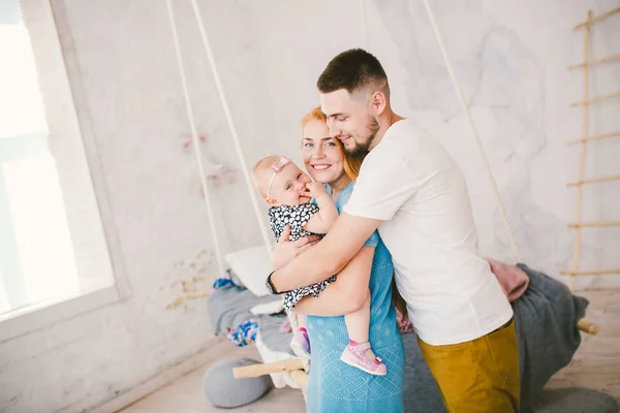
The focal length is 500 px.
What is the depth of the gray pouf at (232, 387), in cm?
285.2
